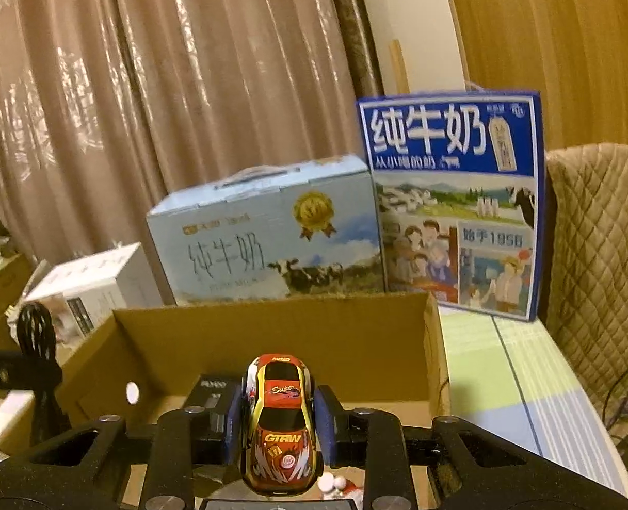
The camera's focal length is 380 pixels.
Which is the more distant of the curtain @ 155,100 and the cardboard box @ 279,327? Answer in a sentence. Looking at the curtain @ 155,100 and the cardboard box @ 279,327, the one further back is the curtain.
Estimate the distance from the camera to the surface at 370,377. Use mm. Answer in a sentence. The depth of the surface at 370,377 is 350 mm.
closer to camera: the surface at 450,140 or the surface at 176,469? Answer in a sentence. In the depth comparison of the surface at 450,140 and the surface at 176,469, the closer one is the surface at 176,469.
Which sits closer to the camera, the surface at 43,362 or the surface at 501,219, in this frame? Answer in a sentence. Out of the surface at 43,362 and the surface at 501,219, closest to the camera is the surface at 43,362.
In this picture, how far from the camera is the surface at 83,395? Use mm. Answer in a sentence. From the viewpoint of this photo, the surface at 83,395 is 308 mm away.
Give the depth of the surface at 340,211 relative to the camera. Use mm. Answer in a sentence. The depth of the surface at 340,211 is 441 mm.
